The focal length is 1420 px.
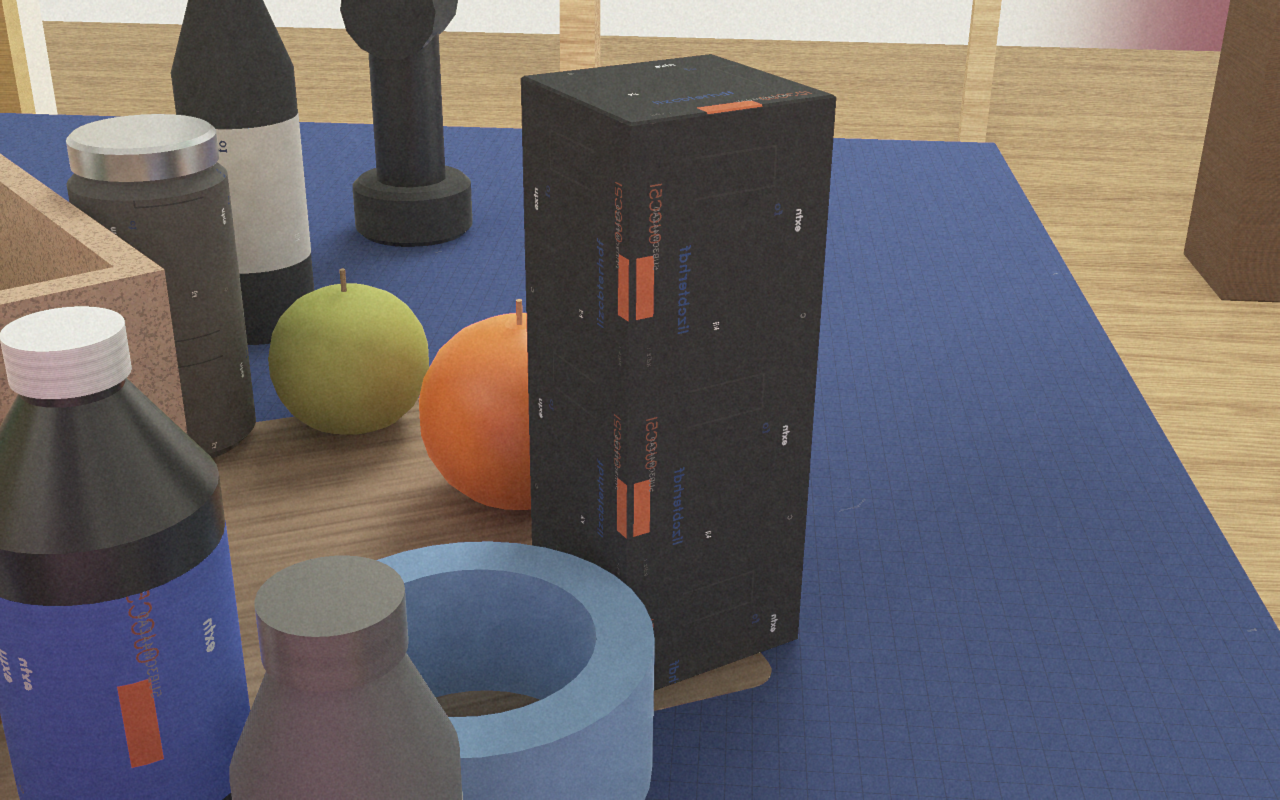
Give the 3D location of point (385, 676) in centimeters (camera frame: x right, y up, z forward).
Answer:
(-5.2, -5.6, 28.9)

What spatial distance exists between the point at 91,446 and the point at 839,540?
0.310 metres

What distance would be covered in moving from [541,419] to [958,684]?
0.169m

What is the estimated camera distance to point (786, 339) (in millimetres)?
451

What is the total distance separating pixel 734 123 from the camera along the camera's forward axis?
1.342ft

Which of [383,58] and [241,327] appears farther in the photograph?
[383,58]

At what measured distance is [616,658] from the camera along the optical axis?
16.40 inches

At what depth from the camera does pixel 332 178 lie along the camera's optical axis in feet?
3.349

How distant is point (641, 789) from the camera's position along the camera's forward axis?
1.397 ft

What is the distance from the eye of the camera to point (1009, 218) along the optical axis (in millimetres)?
955

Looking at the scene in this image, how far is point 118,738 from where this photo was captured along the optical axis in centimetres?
37.9

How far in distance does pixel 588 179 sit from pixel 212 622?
0.165m

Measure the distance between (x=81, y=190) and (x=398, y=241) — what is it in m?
0.321

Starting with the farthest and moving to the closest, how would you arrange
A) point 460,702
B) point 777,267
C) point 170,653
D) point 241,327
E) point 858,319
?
1. point 858,319
2. point 241,327
3. point 460,702
4. point 777,267
5. point 170,653

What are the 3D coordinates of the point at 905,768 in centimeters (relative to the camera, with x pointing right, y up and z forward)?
(8.4, -11.6, 44.7)

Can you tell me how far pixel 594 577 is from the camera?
0.456 m

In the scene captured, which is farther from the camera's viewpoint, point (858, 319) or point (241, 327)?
point (858, 319)
